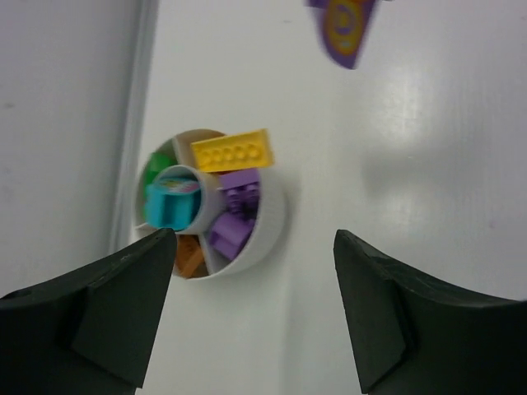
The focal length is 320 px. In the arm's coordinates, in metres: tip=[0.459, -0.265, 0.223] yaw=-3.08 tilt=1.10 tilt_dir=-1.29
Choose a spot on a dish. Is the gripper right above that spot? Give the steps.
Dish: at (268, 226)
Where the gripper would land: (341, 248)
Error right in the image ≈ -0.054 m
Error up in the image ≈ 0.018 m
Image right, in the arm's axes = (cos(yaw), sin(yaw)) = (cos(-3.08), sin(-3.08)) = (-0.998, -0.062)
Image up, in the arm's axes = (-sin(yaw), cos(yaw)) = (0.062, -0.998)
Move = error right * image right + error up * image up = -0.054 * (-0.998, -0.062) + 0.018 * (0.062, -0.998) = (0.055, -0.015) m
Target = tip + move = (0.459, -0.265) + (0.055, -0.015) = (0.514, -0.280) m
Distance to move = sqrt(0.055^2 + (-0.015)^2) = 0.057 m
Lined up (within 0.02 m)? 0.057 >= 0.02, so no
